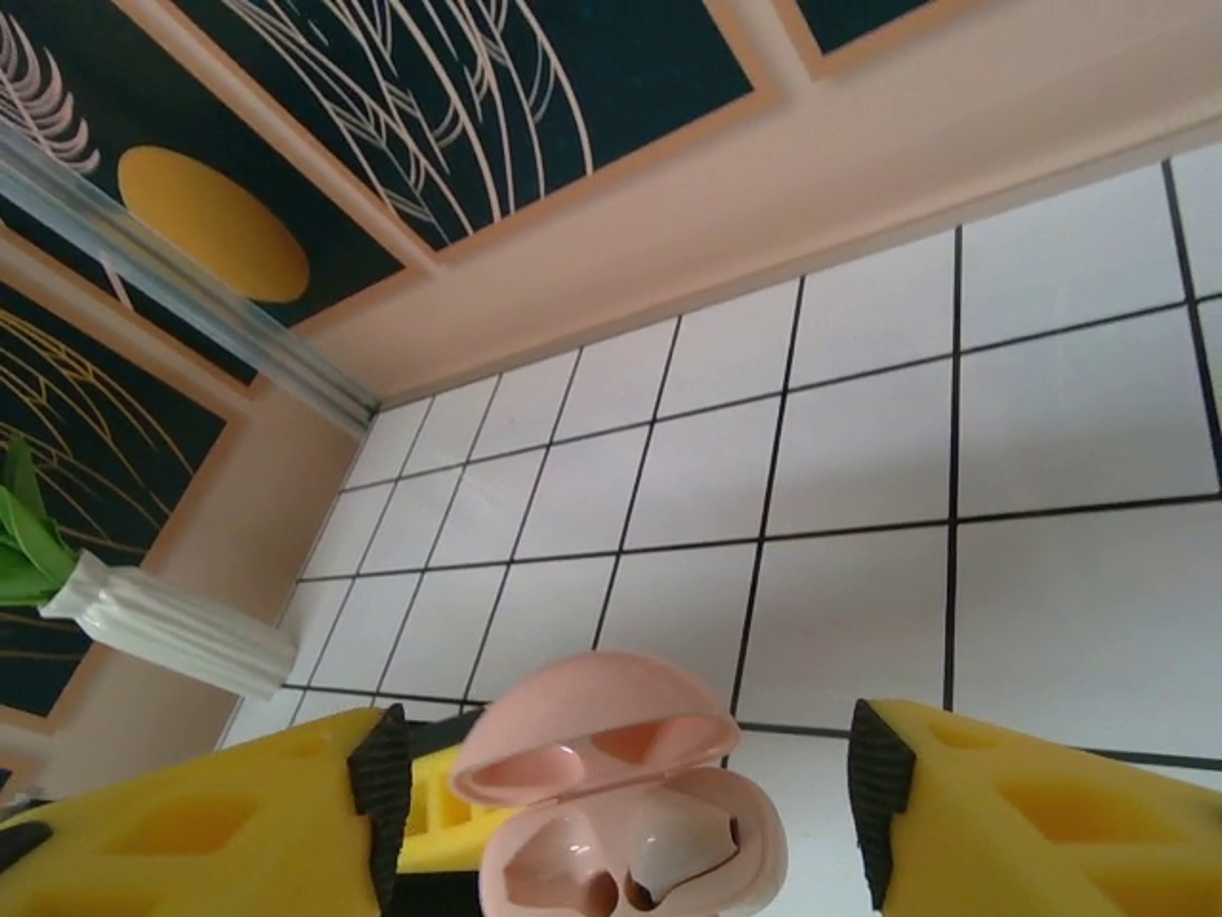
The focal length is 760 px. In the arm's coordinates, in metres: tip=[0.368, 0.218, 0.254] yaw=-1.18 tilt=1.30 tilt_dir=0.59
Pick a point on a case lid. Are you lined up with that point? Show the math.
Case lid: at (600, 721)
Going straight down, the gripper lands at: (771, 827)
Gap right in the picture ≈ -0.012 m
Gap up in the picture ≈ 0.011 m
Picture right, in the arm's axes = (cos(yaw), sin(yaw)) = (cos(-1.18), sin(-1.18)) = (0.381, -0.925)
Picture up, in the arm's axes = (-sin(yaw), cos(yaw)) = (0.925, 0.381)
Move = gap right · picture right + gap up · picture up = -0.012 · (0.381, -0.925) + 0.011 · (0.925, 0.381) = (0.006, 0.015) m
Goal = tip + move = (0.368, 0.218) + (0.006, 0.015) = (0.374, 0.233) m
Length of the move = √(0.006² + 0.015²) = 0.016 m
Lined up (within 0.02 m)? 0.016 < 0.02, so yes
